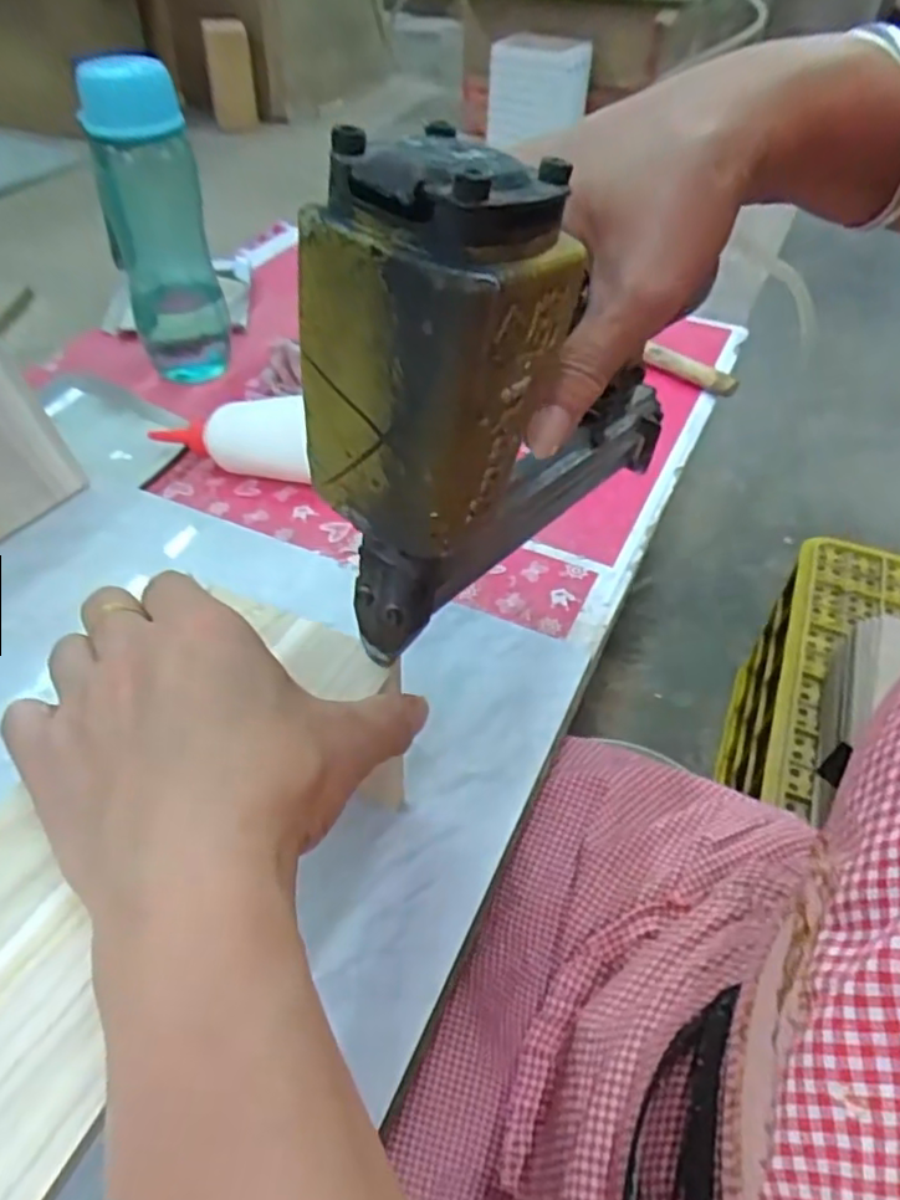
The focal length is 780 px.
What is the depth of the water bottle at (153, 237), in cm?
62.9
